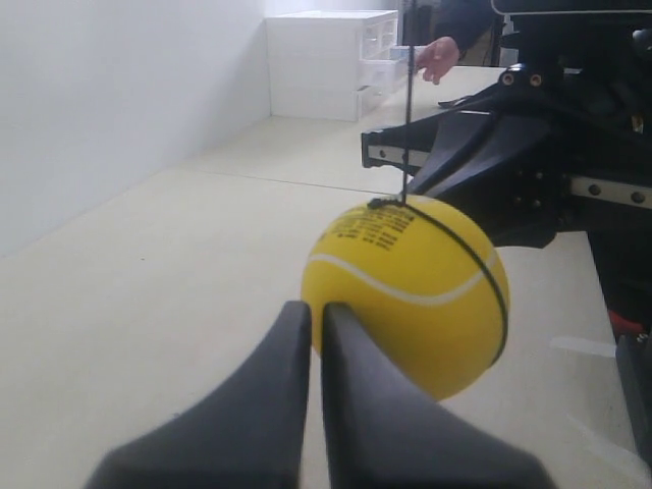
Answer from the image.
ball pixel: (428, 306)
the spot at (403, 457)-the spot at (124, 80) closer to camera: The spot at (403, 457)
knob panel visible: No
